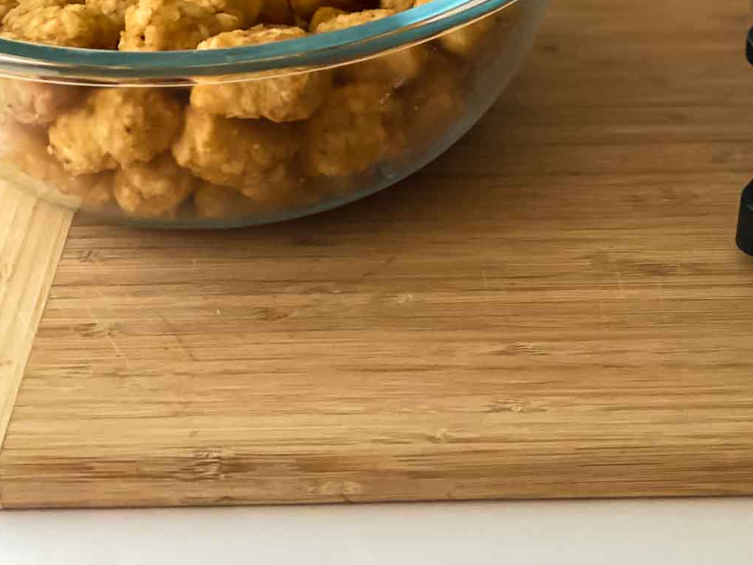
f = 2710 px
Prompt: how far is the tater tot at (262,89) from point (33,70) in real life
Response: The vector from point (33,70) to the tater tot at (262,89) has a length of 2.5 inches.

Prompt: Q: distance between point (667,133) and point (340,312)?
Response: Between point (667,133) and point (340,312), the distance is 5.2 inches.

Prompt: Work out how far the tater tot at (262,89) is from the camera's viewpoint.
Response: The range from the camera to the tater tot at (262,89) is 30.1 inches.

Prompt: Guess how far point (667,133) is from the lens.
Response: From the viewpoint of this photo, point (667,133) is 33.9 inches away.

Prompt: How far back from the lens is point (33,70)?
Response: From the lens, point (33,70) is about 30.0 inches away.

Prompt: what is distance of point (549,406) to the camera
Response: The camera sees point (549,406) at a depth of 29.7 inches.

